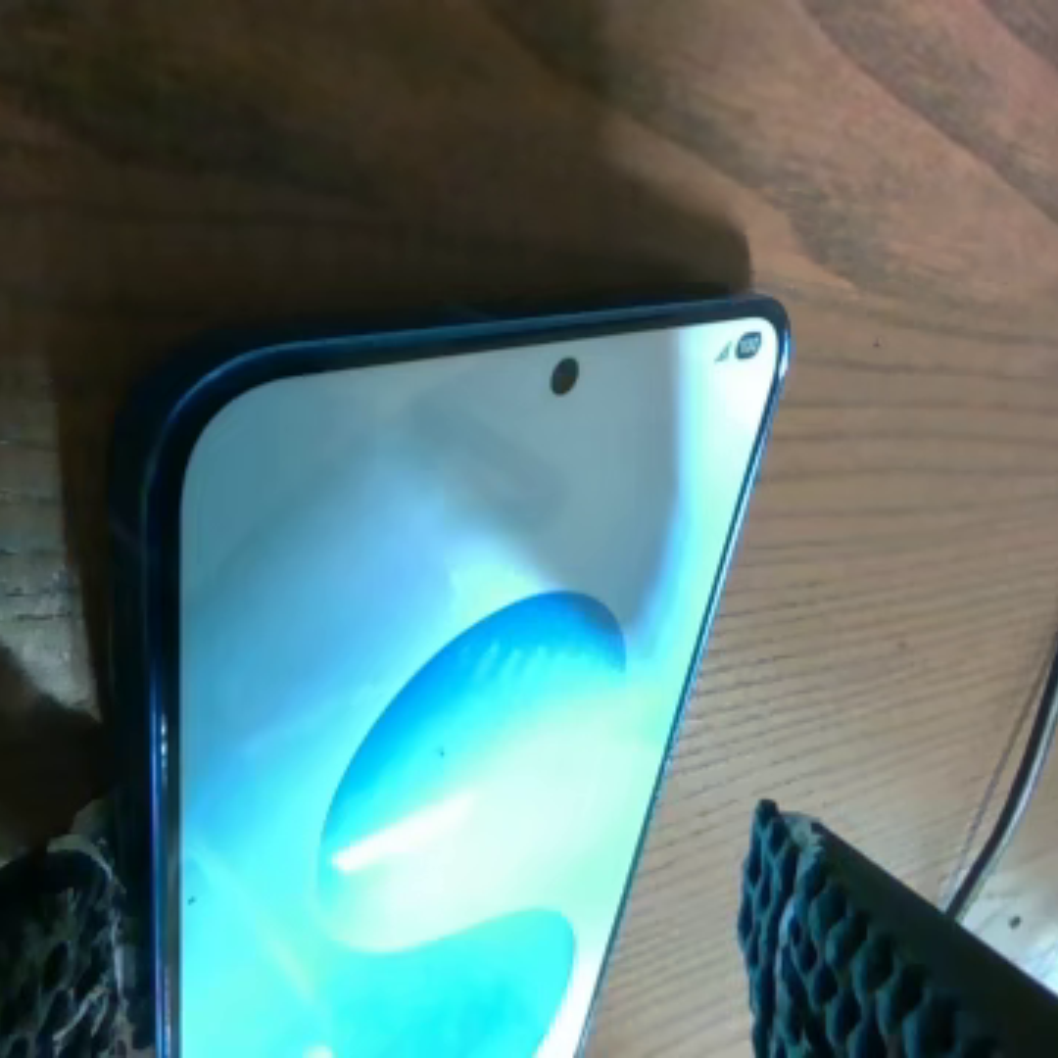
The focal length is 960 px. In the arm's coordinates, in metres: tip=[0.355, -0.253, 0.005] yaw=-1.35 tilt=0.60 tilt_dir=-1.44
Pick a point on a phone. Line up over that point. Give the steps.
Phone: pixel (427, 504)
Where the gripper would land: (395, 812)
Gap right in the image ≈ 0.005 m
Gap up in the image ≈ 0.035 m
Image right, in the arm's axes = (cos(yaw), sin(yaw)) = (cos(-1.35), sin(-1.35)) = (0.219, -0.976)
Image up, in the arm's axes = (-sin(yaw), cos(yaw)) = (0.976, 0.219)
Move = gap right * image right + gap up * image up = 0.005 * (0.219, -0.976) + 0.035 * (0.976, 0.219) = (0.035, 0.003) m
Target = tip + move = (0.355, -0.253) + (0.035, 0.003) = (0.390, -0.250) m
Length of the move = sqrt(0.035^2 + 0.003^2) = 0.035 m
Lined up before the move (within 0.02 m)? 0.035 >= 0.02, so no
